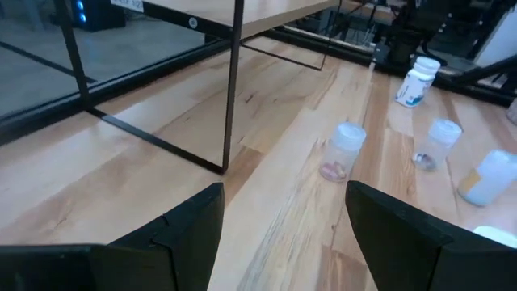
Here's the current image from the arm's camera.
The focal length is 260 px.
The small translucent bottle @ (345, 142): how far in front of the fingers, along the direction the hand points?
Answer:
159 mm.
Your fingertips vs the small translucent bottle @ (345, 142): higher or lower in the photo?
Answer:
Lower.
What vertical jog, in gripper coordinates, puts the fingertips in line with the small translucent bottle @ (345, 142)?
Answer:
31 mm down.
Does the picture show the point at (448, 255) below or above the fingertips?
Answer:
Below.
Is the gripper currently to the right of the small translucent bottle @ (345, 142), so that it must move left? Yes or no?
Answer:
No.
